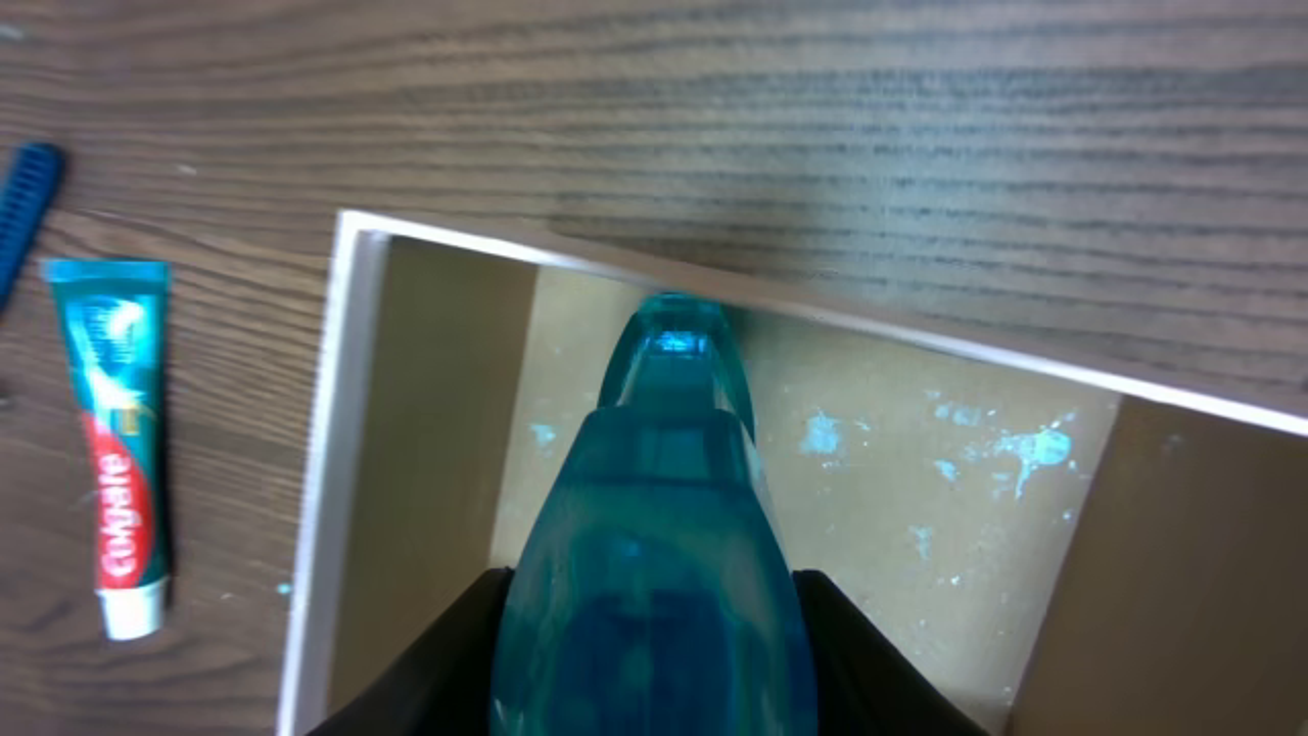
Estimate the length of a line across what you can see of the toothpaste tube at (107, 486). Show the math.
Real span ≈ 14.4 cm
Edges: (107, 262), (107, 634)
Span in the image = 634 - 262 = 372 px
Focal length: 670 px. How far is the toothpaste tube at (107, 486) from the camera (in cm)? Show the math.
Distance = focal length · real span / span in the image = 670 · 14.4 / 372 = 25.9 cm
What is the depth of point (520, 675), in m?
0.06
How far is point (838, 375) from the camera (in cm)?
20.6
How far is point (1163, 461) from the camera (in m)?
0.17
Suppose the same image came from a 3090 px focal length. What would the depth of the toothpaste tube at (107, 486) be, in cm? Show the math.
Distance = focal length · real span / span in the image = 3090 · 14.4 / 372 = 119.6 cm
